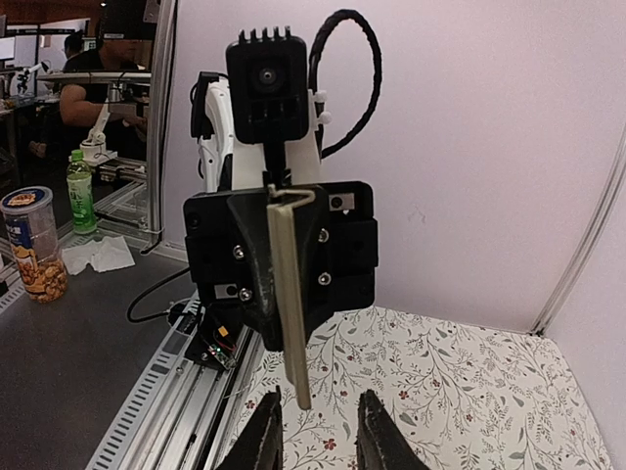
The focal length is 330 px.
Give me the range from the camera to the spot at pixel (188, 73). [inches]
23.1 in

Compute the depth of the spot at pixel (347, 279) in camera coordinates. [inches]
6.8 in

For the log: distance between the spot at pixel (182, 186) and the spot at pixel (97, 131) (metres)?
0.670 m

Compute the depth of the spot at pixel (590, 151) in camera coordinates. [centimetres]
55.1 cm

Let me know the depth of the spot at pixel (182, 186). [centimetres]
69.6 cm

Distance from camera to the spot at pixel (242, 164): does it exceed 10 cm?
Yep

